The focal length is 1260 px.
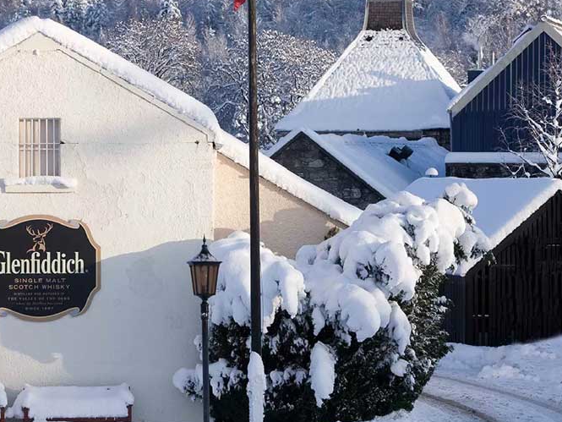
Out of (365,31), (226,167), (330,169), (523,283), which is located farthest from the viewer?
(365,31)

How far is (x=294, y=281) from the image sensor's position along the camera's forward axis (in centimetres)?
1924

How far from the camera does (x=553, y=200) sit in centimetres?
2979

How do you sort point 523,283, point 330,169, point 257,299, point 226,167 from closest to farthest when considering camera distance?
point 257,299, point 226,167, point 523,283, point 330,169

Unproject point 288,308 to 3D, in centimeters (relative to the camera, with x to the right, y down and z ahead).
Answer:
(11, 147, 1912)

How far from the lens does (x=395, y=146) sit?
49309 millimetres

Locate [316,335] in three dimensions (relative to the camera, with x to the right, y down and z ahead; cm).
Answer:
(55, 193, 1958)

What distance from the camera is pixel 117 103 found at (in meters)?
20.8

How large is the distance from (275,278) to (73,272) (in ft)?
11.9

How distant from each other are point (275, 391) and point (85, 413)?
3070 millimetres

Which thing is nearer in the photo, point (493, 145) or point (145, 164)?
point (145, 164)

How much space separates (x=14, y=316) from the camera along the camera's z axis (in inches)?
809

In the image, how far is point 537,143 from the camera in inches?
1610

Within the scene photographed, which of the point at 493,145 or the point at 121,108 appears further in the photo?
the point at 493,145

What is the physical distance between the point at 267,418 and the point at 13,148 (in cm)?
604

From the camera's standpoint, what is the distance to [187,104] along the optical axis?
2064 centimetres

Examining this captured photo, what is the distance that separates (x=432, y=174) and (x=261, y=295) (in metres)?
19.8

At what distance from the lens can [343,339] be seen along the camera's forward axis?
19.6 meters

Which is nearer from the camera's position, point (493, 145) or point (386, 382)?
point (386, 382)

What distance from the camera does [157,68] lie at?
2960 inches

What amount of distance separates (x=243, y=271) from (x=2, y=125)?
479 centimetres

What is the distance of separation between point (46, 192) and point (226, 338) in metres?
3.86

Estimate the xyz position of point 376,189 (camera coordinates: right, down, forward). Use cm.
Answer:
(297, -69, 3949)
